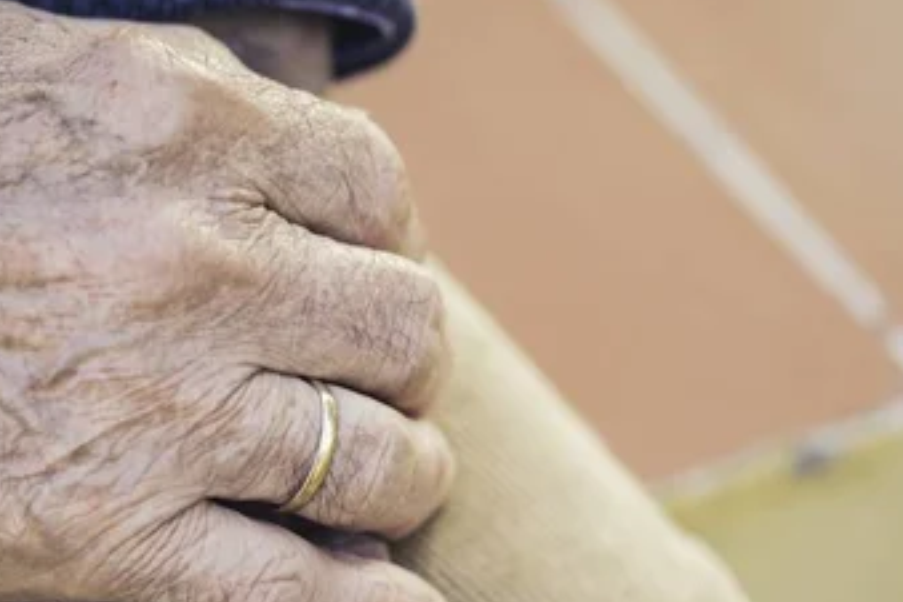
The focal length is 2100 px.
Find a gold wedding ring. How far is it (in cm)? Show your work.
Location: (320, 454)
Edges: (302, 510), (331, 390)
Size in the image = √((331 − 302)² + (510 − 390)²) = 123 px
Real size ≈ 2.0 cm
Distance = focal length × real size ÷ size in the image = 2100 × 2.0 ÷ 123 = 34.1 cm
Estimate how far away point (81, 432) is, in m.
0.327
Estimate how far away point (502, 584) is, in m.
0.365
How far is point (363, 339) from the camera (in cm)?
34.5
